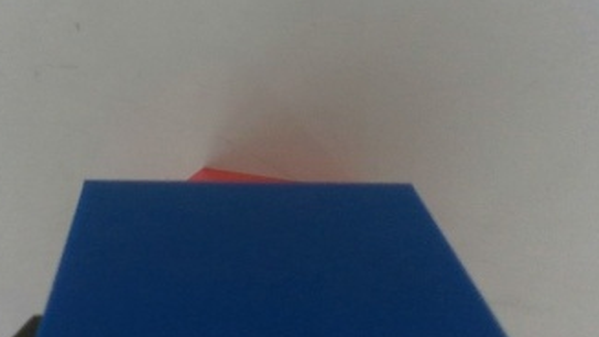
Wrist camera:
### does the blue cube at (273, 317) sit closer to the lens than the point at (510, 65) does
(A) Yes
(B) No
A

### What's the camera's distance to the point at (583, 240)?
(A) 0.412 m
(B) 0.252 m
B

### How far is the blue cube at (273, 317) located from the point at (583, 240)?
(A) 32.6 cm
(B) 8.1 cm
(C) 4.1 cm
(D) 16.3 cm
D

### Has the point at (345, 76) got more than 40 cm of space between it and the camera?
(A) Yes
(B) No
B

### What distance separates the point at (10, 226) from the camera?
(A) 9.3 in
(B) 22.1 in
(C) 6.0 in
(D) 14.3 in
A

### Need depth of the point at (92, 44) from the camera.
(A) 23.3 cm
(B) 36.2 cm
A

